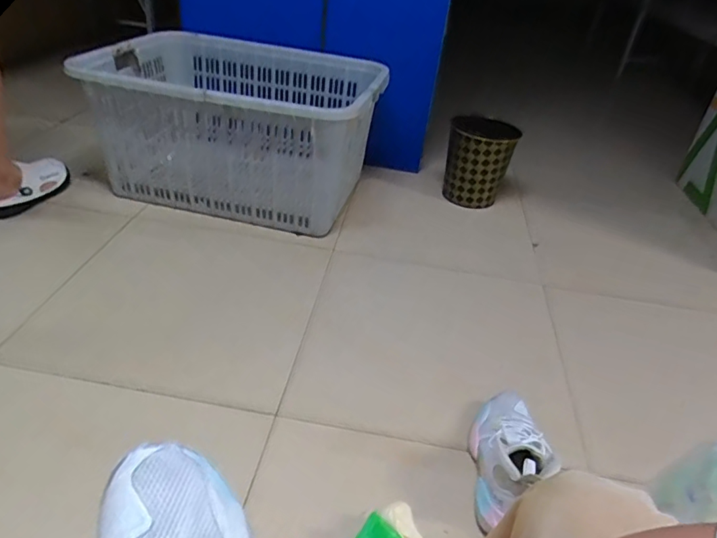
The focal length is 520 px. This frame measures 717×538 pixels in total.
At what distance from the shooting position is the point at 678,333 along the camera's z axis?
141.9cm

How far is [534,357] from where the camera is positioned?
4.636 ft

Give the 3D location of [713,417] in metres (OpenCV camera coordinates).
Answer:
(0.940, 0.393, 1.366)

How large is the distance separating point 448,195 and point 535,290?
1.914ft

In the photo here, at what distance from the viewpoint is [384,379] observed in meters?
1.167

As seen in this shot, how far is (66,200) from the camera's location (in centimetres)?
160.5

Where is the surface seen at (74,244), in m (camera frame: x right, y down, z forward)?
(-0.815, -0.071, 1.483)

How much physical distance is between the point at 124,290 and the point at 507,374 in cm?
100.3

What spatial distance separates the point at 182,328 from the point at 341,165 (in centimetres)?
70.9

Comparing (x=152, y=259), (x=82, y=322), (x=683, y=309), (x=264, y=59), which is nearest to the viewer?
(x=82, y=322)

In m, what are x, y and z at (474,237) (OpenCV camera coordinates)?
(0.390, -0.106, 1.735)

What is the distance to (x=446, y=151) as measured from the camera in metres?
2.036

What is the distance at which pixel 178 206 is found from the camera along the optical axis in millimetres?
1643

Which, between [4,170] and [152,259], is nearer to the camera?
[152,259]

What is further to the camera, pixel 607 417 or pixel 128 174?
pixel 128 174

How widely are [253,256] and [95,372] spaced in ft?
1.703

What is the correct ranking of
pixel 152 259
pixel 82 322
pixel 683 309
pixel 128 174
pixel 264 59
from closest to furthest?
pixel 82 322, pixel 152 259, pixel 683 309, pixel 128 174, pixel 264 59

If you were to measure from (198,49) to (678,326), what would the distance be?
6.089 feet

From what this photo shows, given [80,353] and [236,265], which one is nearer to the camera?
[80,353]

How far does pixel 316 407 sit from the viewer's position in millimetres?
1044

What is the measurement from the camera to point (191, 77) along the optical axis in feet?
6.572

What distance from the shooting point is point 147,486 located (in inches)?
14.85

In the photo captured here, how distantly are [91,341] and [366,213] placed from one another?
0.971 metres
